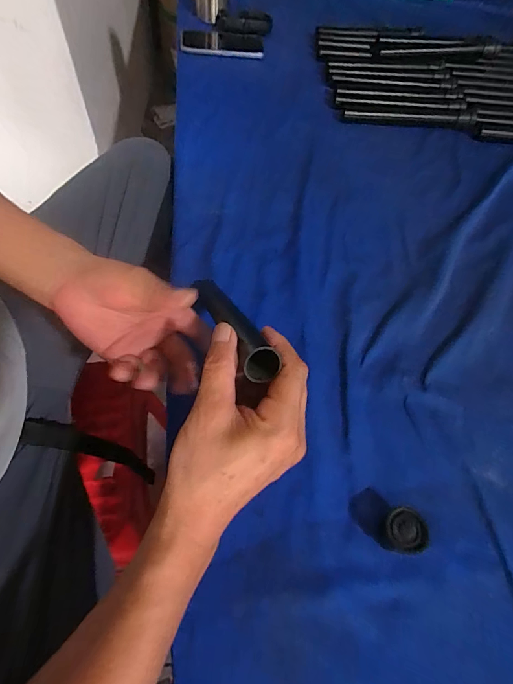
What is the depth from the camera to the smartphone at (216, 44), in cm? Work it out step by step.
Edges: (180, 40), (263, 47)
Physical size across the view ≈ 16.8 cm
Apparent size = √((263 - 180)² + (47 - 40)²) = 83 px
Focal length ≈ 360 px
Distance from the camera = focal length · physical size / apparent size = 360 · 16.8 / 83 = 72.9 cm
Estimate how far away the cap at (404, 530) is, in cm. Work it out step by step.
Edges: (380, 532), (428, 532)
Physical size across the view ≈ 4.1 cm
Apparent size = 428 - 380 = 48 px
Distance from the camera = focal length · physical size / apparent size = 360 · 4.1 / 48 = 30.7 cm
